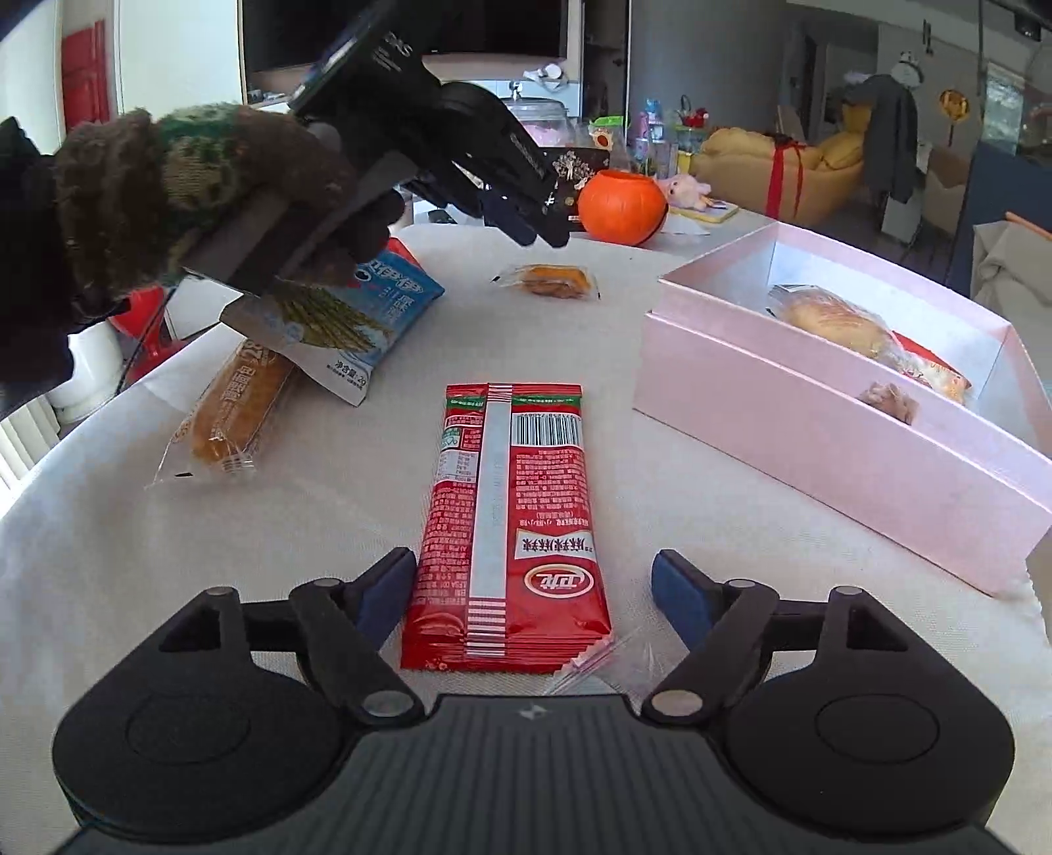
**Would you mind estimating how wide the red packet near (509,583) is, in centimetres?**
5.7 centimetres

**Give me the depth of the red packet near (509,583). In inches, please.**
5.9 inches

